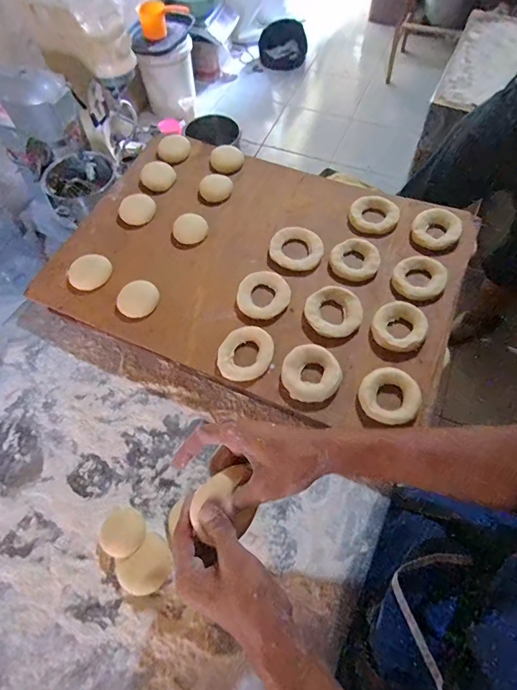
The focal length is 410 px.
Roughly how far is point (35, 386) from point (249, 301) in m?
0.338

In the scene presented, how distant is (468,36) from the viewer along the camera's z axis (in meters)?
1.433

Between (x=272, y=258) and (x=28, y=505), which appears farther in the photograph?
(x=272, y=258)

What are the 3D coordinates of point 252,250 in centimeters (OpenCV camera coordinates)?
(-1.0, -15.2, 65.6)

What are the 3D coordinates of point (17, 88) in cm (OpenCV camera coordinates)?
(-83.2, -88.3, 140.0)

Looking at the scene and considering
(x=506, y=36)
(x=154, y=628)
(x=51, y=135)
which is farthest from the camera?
(x=51, y=135)

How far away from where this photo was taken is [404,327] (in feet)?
1.857

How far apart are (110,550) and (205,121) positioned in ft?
6.774

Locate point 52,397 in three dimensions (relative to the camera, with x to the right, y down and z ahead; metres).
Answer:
(-0.298, 0.077, 0.588)

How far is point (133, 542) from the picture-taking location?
0.485 meters

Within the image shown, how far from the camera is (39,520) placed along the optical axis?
509 mm

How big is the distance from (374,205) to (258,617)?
1.953 feet

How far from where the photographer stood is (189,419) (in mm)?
564

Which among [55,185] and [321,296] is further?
[55,185]

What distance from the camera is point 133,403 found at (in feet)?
1.903

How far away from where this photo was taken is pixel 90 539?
49.2cm

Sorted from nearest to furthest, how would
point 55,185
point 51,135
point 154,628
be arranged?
point 154,628 < point 51,135 < point 55,185

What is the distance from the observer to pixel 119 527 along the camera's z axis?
19.49 inches

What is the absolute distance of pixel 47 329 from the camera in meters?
0.641

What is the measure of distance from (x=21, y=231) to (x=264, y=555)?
6.119 ft

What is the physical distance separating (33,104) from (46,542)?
5.023ft

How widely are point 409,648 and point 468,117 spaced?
3.865ft
